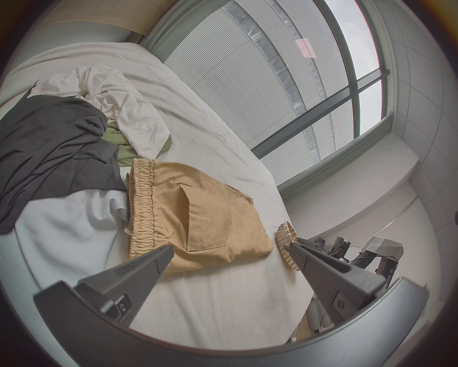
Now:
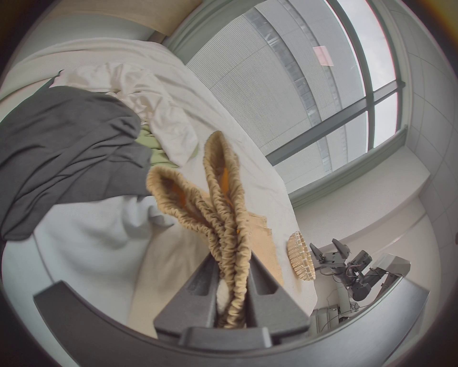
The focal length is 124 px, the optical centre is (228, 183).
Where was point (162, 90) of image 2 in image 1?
[129, 88]
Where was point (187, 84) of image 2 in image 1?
[163, 82]
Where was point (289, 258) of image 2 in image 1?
[279, 249]
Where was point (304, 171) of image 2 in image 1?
[291, 162]
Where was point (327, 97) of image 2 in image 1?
[310, 87]
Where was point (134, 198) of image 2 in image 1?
[97, 192]
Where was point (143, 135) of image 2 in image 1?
[109, 132]
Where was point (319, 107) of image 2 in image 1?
[303, 99]
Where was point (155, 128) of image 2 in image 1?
[122, 125]
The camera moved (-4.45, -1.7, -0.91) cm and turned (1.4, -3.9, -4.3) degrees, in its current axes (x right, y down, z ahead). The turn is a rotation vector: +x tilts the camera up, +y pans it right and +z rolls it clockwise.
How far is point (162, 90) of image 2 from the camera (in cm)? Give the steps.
Match in image 1: (129, 88)
Lens distortion: too large to triangulate
Depth ≈ 22.5 cm
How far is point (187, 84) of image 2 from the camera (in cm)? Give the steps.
Match in image 1: (163, 82)
Lens distortion: too large to triangulate
Depth ≈ 48.7 cm
